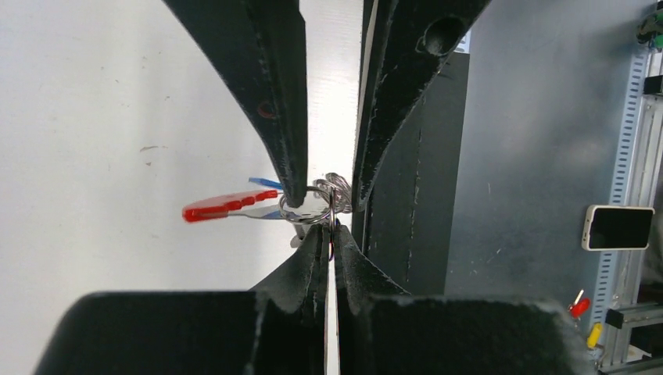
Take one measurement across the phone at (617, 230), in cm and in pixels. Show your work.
Physical span ~ 7.9 cm
Opposite edges: (616, 249), (619, 206)
Span in the image = sqrt((619 - 616)**2 + (249 - 206)**2) = 43 px
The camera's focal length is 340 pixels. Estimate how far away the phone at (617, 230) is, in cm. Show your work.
Depth = focal length * physical span / span in the image = 340 * 7.9 / 43 = 62.5 cm
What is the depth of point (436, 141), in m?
0.464
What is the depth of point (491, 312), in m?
0.032
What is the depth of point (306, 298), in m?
0.070
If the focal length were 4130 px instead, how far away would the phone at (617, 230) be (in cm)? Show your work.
Depth = focal length * physical span / span in the image = 4130 * 7.9 / 43 = 758.8 cm
